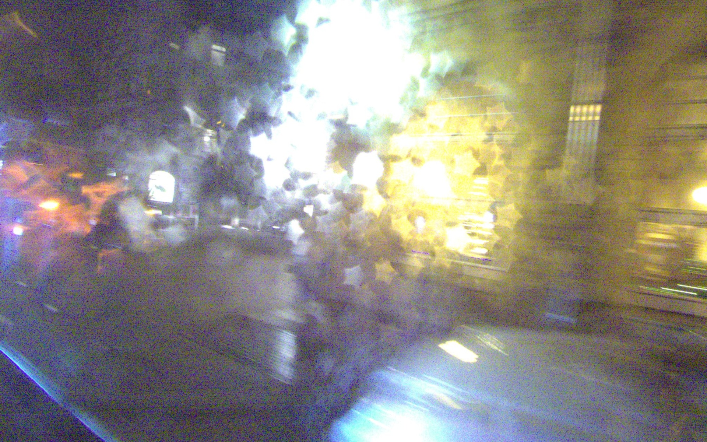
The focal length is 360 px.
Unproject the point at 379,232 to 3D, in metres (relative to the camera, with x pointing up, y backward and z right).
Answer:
(-0.03, -5.90, 0.39)

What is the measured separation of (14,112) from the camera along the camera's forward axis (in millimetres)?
22263

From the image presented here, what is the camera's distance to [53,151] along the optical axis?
16.4 metres

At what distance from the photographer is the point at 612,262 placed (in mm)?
4222

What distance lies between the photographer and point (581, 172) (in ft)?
14.1

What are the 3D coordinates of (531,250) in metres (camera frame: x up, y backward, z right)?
(-0.24, -4.68, 2.27)

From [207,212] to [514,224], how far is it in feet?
98.3

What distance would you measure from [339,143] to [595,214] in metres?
4.05

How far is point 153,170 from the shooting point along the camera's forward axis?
1146 inches

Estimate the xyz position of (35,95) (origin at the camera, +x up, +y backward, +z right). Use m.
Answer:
(5.37, -15.00, -13.20)

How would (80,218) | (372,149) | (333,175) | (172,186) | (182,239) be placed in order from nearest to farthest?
(372,149) < (333,175) < (80,218) < (182,239) < (172,186)

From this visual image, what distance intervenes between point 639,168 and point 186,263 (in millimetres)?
8193

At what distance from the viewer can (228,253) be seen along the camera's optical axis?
10611mm

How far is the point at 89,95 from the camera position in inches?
616

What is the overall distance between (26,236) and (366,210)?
5.82 m

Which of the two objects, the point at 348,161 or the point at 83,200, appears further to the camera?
the point at 83,200

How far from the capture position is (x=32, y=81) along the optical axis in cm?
1370

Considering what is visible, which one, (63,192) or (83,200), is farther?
(63,192)

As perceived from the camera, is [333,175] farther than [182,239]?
No

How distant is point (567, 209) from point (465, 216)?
4.54ft

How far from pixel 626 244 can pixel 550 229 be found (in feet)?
2.56

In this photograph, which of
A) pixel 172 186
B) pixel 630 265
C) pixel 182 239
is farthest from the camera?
pixel 172 186

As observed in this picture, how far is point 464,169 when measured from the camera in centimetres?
2089
